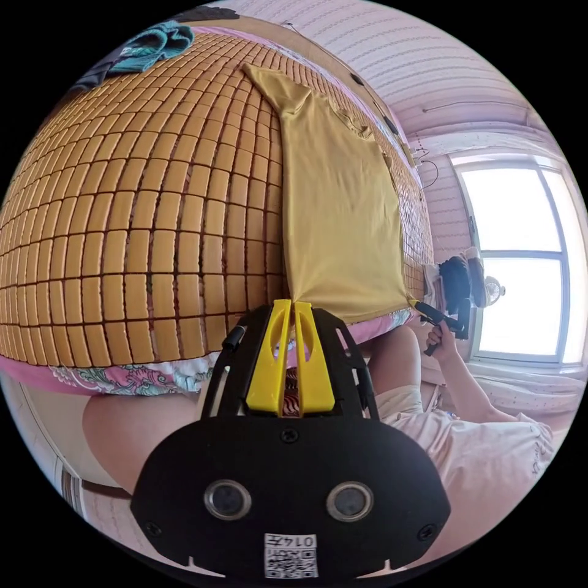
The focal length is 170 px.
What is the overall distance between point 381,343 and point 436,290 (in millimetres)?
635

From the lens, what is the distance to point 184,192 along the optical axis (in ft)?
0.541

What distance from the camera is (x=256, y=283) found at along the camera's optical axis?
241mm

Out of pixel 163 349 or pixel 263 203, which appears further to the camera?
pixel 263 203

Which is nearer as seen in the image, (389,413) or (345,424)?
(345,424)

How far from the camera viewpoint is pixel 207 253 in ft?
0.637

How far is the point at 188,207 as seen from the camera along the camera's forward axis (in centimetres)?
17.2

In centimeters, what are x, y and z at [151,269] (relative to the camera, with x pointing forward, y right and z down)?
(15.1, -16.7, -3.3)

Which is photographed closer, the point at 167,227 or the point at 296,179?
the point at 167,227

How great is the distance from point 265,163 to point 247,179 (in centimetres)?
5.4

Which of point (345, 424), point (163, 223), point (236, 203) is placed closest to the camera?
point (345, 424)

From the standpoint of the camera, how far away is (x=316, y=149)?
0.925ft

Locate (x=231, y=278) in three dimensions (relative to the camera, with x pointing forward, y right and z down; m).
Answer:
(0.217, -0.088, -0.027)

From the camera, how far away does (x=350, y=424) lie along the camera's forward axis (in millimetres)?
48

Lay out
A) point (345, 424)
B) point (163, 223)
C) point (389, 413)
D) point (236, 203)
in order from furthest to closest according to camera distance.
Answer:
1. point (389, 413)
2. point (236, 203)
3. point (163, 223)
4. point (345, 424)

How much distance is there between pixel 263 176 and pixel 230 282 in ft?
0.593

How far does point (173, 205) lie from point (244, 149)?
0.152 m

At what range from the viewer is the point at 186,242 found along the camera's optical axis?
17.5 centimetres

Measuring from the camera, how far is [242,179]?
215mm

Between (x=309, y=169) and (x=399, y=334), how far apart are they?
691 mm

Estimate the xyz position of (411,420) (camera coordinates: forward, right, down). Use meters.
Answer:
(0.372, 0.343, 0.367)

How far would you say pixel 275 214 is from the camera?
0.255 m

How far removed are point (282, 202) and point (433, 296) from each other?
110.0 cm
